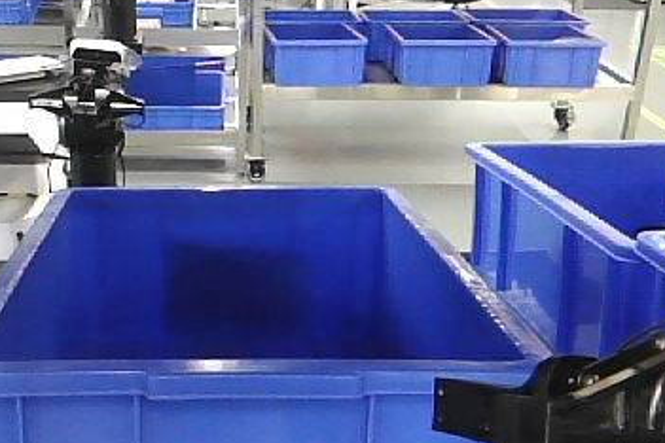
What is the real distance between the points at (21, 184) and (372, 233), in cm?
95.7
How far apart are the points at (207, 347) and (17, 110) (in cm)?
96.4
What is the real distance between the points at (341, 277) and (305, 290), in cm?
4.1
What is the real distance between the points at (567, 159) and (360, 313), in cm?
41.5
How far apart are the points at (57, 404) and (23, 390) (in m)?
0.026
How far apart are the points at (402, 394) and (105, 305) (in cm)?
51.8
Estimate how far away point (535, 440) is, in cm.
25.9
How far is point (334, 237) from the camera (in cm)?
97.3
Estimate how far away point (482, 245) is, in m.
1.184
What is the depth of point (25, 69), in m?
1.835
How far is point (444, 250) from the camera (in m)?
0.748
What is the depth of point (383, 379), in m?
0.524
